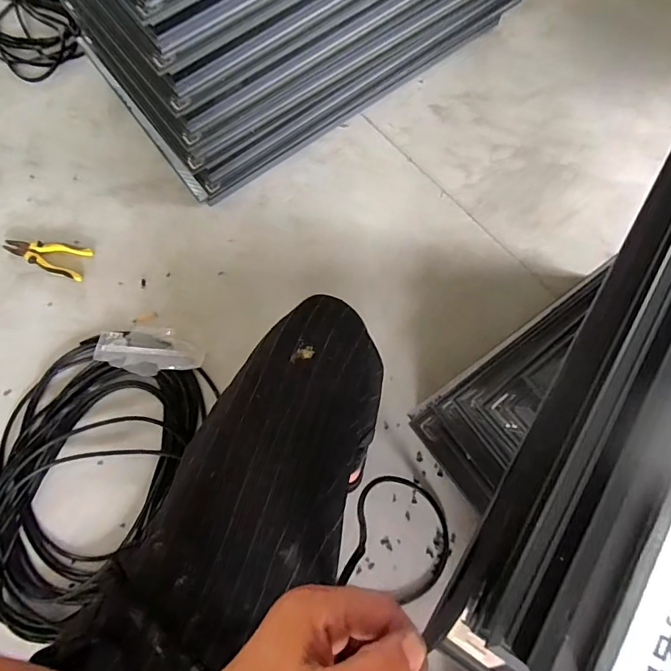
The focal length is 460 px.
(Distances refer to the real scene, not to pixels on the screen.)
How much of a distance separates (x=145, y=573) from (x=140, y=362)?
0.568 m

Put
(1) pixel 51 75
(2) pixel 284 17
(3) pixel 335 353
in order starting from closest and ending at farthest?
1. (3) pixel 335 353
2. (2) pixel 284 17
3. (1) pixel 51 75

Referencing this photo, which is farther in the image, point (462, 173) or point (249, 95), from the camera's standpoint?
point (462, 173)

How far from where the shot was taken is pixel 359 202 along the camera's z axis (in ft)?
3.288

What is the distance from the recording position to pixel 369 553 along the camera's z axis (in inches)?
32.73

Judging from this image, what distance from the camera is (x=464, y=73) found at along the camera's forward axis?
3.636 feet

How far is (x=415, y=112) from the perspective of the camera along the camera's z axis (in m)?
1.059

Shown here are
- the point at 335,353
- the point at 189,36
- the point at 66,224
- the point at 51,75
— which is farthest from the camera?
the point at 51,75

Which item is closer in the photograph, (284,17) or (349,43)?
(284,17)

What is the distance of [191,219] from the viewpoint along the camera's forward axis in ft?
3.245

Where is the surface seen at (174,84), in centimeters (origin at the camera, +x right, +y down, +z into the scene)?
(-24.2, -37.8, 66.0)

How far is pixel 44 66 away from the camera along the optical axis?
3.534ft

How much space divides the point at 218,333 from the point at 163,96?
17.38 inches

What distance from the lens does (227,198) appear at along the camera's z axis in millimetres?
986

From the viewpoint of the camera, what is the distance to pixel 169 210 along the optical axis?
3.277 feet

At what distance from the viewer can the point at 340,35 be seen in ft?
2.743

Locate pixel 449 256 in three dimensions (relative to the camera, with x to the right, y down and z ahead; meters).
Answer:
(0.243, -0.171, 0.984)

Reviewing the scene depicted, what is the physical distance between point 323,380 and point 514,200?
81.8 centimetres

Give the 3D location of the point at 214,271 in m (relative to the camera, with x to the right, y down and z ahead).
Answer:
(-0.259, -0.138, 0.965)

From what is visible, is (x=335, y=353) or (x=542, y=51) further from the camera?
(x=542, y=51)

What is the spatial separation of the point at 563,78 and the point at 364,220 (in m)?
0.634

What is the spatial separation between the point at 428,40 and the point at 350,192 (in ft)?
1.320

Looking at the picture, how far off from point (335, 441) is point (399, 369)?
528 mm
